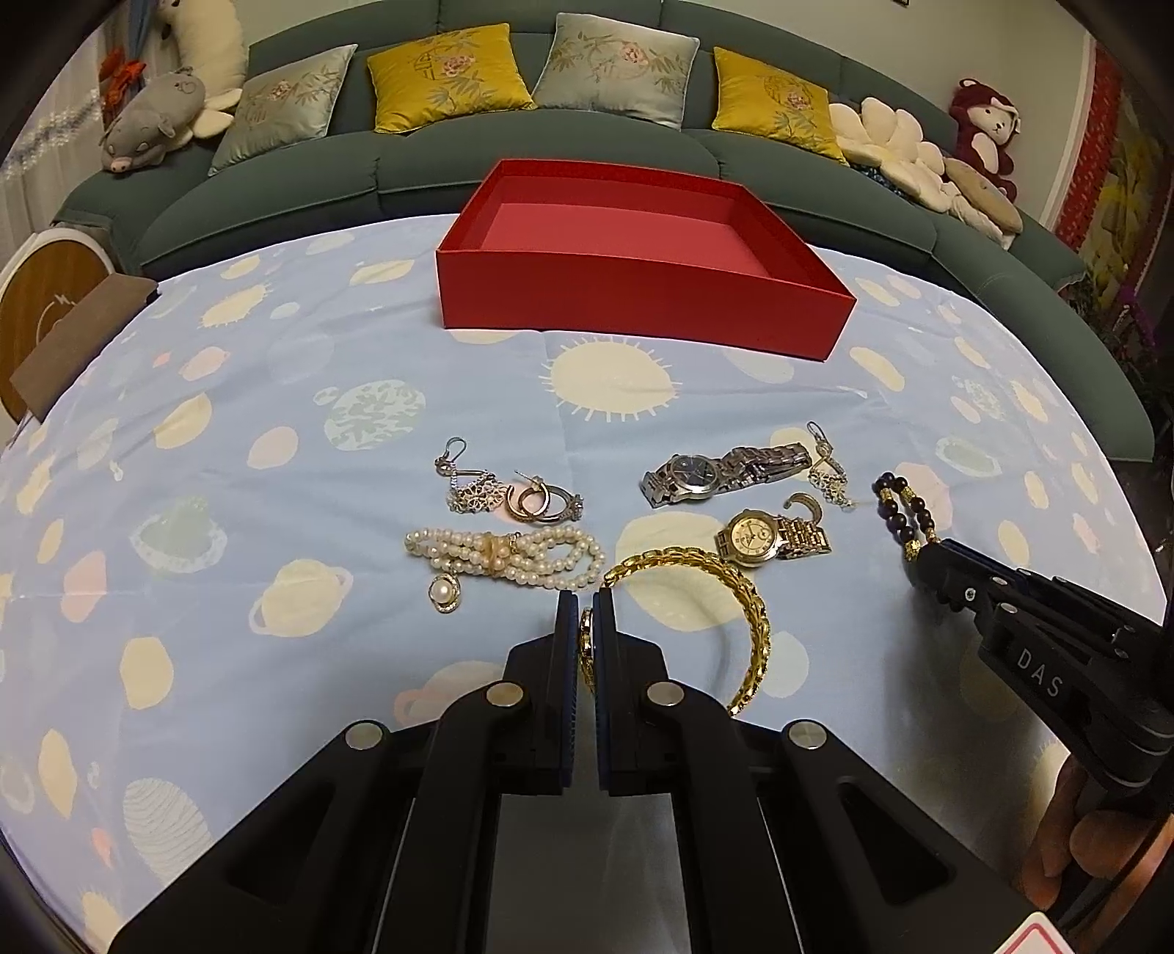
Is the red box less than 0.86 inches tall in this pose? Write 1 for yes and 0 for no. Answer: 0
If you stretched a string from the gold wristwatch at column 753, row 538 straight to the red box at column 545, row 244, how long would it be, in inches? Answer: 11
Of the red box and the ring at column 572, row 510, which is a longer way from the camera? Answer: red box
